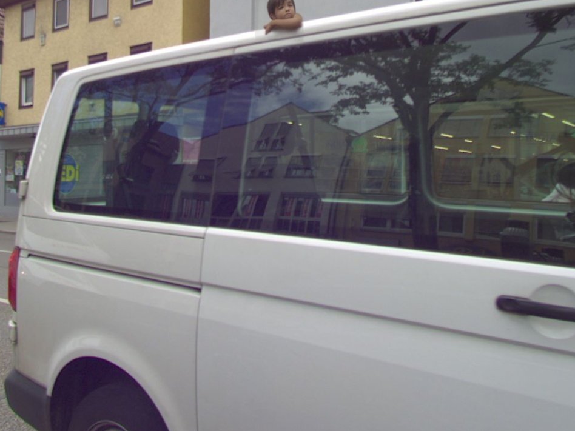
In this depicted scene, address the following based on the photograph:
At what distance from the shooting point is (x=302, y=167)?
5.79 feet

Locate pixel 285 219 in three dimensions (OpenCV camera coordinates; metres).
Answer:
(-0.02, 0.02, 3.94)

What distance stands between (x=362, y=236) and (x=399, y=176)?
1.92 m

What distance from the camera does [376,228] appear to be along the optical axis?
136 inches

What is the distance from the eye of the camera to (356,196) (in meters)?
3.56

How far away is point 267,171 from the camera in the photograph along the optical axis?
1844mm

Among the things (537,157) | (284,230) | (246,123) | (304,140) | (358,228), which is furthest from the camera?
(284,230)

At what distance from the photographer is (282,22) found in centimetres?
193

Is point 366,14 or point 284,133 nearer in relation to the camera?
point 366,14

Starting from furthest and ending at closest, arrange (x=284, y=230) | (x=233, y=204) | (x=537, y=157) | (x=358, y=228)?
(x=284, y=230) → (x=358, y=228) → (x=233, y=204) → (x=537, y=157)

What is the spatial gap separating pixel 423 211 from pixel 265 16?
1.88 metres

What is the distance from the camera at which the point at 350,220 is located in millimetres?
3620

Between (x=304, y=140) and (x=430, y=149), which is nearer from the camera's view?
(x=430, y=149)

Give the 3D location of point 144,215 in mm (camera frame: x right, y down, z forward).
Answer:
(-708, 1, 2951)

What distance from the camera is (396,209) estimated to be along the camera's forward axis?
3427 millimetres

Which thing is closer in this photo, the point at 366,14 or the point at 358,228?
the point at 366,14

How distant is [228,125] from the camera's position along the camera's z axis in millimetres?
1991

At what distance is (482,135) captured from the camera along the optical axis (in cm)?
145

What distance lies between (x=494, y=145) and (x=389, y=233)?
208 cm

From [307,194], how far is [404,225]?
0.61 meters

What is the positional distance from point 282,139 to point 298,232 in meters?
2.03

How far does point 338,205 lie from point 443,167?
1961 millimetres

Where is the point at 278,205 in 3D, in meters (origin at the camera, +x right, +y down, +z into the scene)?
(-0.06, -0.06, 3.81)
